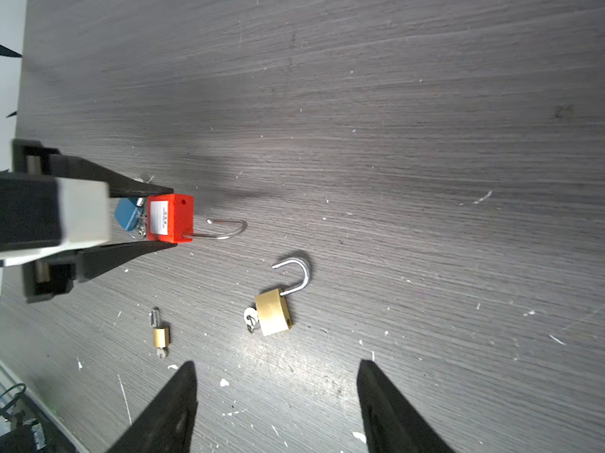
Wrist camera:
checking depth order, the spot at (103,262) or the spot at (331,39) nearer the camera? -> The spot at (103,262) sits closer.
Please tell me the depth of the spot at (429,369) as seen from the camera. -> The spot at (429,369) sits about 19.1 cm away.
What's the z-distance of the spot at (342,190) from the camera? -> 21.8 cm from the camera.
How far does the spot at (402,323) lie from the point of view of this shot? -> The depth is 19.8 cm.
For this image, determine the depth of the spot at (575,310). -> Close to 16.6 cm.
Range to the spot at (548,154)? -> The spot at (548,154) sits about 17.3 cm away.
